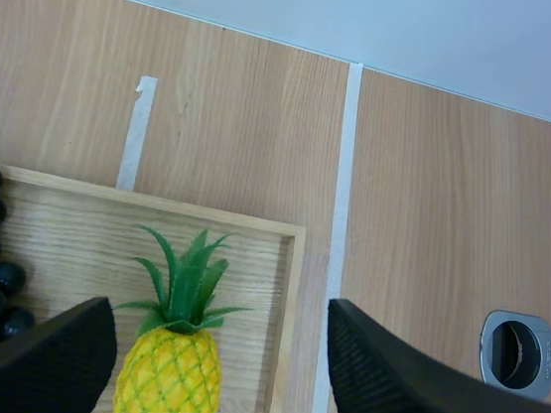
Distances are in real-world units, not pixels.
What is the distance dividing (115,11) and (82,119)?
90 millimetres

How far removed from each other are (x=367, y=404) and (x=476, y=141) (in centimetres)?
33.5

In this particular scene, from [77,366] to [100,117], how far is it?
0.732 feet

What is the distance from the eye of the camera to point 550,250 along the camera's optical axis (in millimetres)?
357

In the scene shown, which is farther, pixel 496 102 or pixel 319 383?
pixel 496 102

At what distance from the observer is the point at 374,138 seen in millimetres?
328

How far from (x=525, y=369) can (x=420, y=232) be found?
0.490 feet

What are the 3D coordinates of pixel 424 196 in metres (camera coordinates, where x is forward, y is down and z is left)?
(0.332, -0.009, -0.127)

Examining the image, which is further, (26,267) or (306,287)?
(306,287)

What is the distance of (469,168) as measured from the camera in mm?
348

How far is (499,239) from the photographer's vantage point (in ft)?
1.130

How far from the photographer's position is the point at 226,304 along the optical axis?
268 mm

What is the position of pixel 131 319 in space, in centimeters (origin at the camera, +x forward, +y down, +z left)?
(25.0, 7.5, 9.5)

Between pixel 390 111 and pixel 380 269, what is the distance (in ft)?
0.448

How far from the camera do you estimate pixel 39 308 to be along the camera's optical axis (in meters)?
0.237

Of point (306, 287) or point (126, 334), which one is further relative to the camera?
point (306, 287)

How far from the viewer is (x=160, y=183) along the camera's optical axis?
277 mm

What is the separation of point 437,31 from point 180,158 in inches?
8.26

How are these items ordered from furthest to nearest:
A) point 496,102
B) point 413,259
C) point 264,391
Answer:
point 496,102 → point 413,259 → point 264,391

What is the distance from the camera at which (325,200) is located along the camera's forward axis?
30.9 centimetres

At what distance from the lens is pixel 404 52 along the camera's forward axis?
31.1 centimetres

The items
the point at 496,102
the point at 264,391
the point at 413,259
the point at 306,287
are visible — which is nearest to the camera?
the point at 264,391

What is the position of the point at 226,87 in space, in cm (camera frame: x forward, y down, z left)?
(30.2, -9.3, 3.8)
